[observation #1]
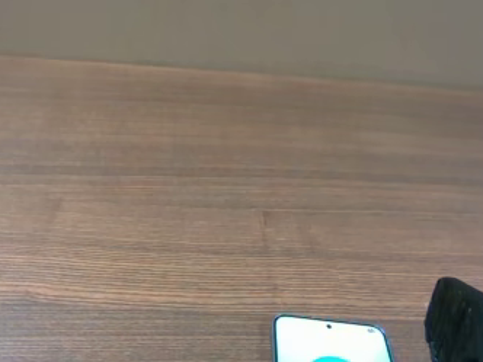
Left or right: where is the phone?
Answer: right
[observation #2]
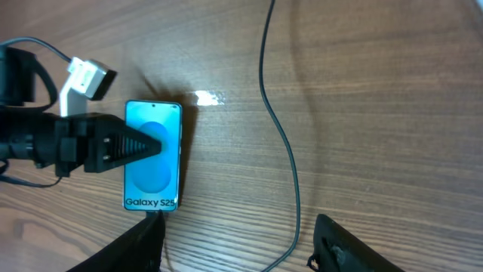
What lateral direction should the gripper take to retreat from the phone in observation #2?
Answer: right
